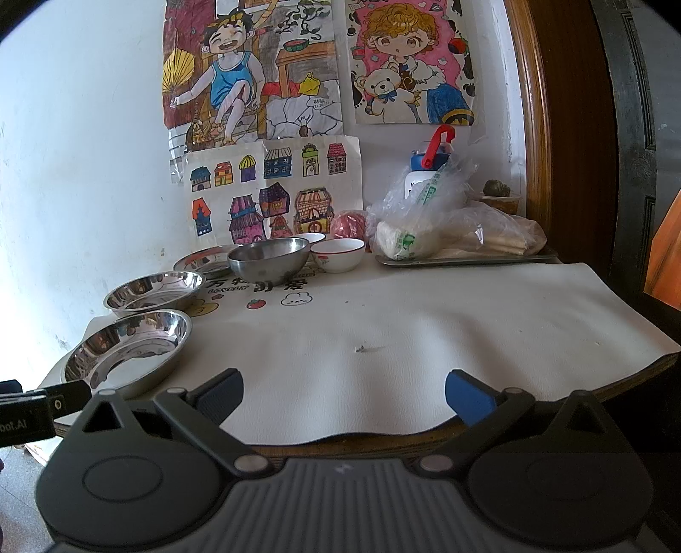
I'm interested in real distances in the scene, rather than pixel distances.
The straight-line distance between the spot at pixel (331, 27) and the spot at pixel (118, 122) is 51.1 cm.
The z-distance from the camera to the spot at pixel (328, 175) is 59.2 cm.
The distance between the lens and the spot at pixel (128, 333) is 31.5 cm.
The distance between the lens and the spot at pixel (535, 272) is 39.3 cm.
